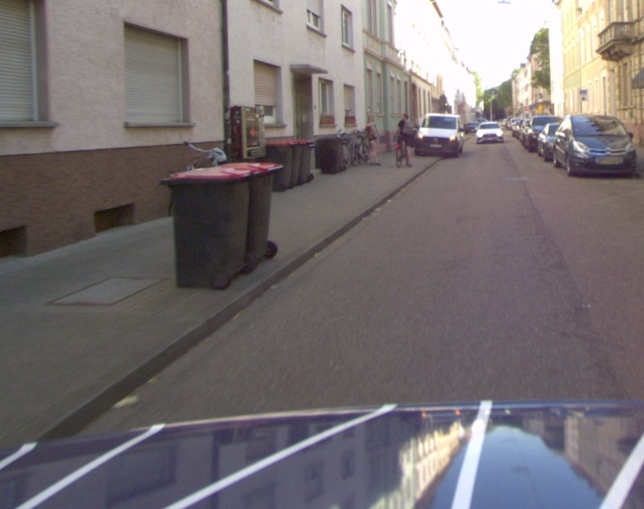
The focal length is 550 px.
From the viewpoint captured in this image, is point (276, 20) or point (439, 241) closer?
point (439, 241)

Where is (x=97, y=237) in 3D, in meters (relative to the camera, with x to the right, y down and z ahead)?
(-2.82, -0.33, 8.71)

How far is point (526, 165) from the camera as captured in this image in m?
17.3

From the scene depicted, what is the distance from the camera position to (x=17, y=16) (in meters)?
6.87

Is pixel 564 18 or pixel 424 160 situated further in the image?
pixel 564 18

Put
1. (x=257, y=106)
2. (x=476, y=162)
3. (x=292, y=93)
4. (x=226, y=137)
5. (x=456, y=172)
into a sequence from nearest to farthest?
(x=226, y=137) < (x=257, y=106) < (x=292, y=93) < (x=456, y=172) < (x=476, y=162)

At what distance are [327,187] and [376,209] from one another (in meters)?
3.50

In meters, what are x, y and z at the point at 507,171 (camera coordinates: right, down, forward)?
(5.62, -2.33, 15.92)

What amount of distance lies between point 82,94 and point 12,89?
849 mm

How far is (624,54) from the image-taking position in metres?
20.7

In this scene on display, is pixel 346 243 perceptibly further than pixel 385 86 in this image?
No

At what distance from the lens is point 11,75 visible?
6.98m

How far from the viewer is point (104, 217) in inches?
328

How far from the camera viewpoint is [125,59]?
8.64 metres

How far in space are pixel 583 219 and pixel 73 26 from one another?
7417 millimetres

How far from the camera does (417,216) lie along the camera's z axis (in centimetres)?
1000

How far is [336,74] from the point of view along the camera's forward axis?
17729mm

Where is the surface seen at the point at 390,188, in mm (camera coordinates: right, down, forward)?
(1664, -1471, 13197)

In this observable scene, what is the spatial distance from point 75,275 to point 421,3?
118 ft

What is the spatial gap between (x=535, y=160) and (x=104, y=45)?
15667 mm

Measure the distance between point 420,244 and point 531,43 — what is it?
58.9m

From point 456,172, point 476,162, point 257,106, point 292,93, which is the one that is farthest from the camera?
point 476,162

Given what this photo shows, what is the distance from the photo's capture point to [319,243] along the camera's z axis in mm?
7935
